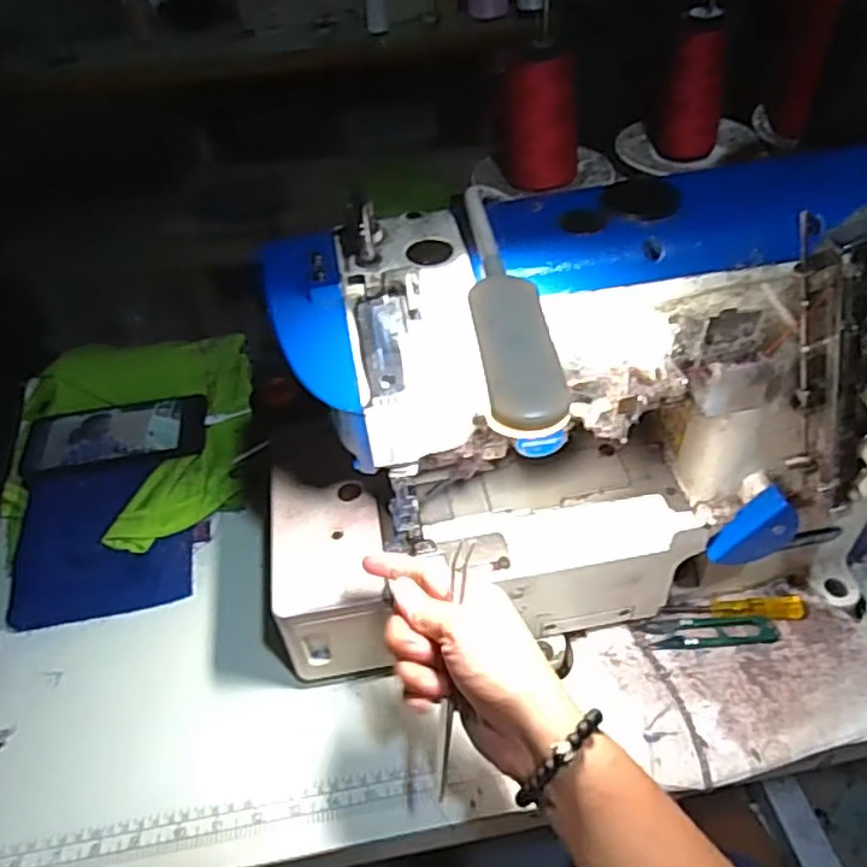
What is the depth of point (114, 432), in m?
0.681
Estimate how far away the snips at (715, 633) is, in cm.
55.0
